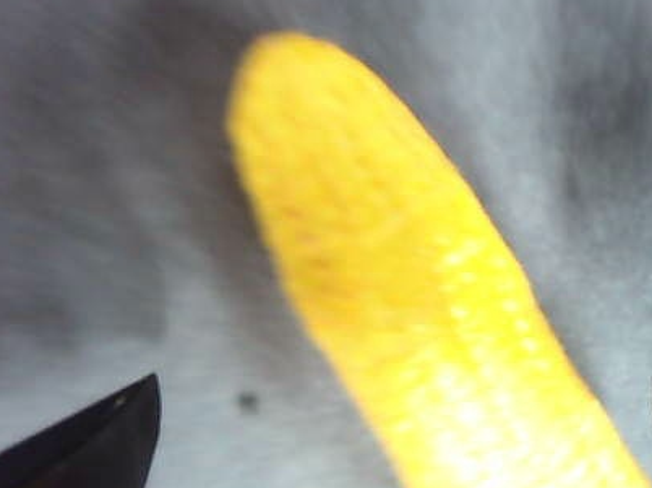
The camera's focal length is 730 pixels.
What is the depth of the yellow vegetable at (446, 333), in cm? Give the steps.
Actual span ≈ 3.7 cm
Endpoints: (349, 392), (527, 285)
Span in the image = sqrt((527 - 349)^2 + (392 - 285)^2) = 208 px
Depth = focal length * actual span / span in the image = 730 * 3.7 / 208 = 13.0 cm
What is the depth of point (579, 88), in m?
0.166
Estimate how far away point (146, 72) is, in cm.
13.9
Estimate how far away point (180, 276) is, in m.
0.145
